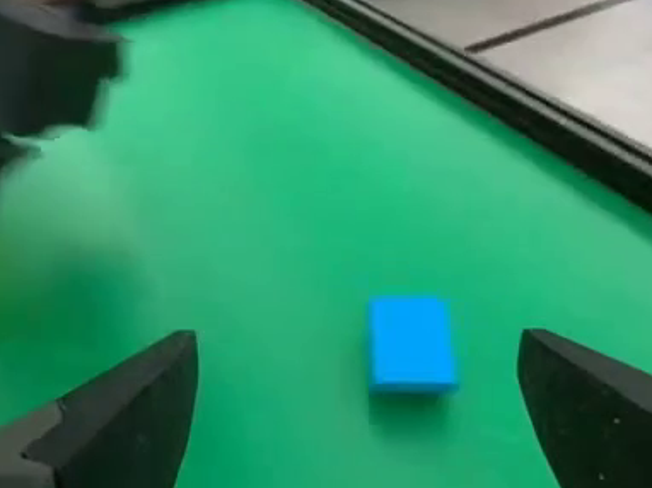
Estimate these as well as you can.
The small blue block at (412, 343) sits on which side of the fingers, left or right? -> right
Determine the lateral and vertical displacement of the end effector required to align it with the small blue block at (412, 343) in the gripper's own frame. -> 1.1 inches to the right / 1.8 inches down
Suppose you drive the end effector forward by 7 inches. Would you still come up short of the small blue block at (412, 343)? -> no
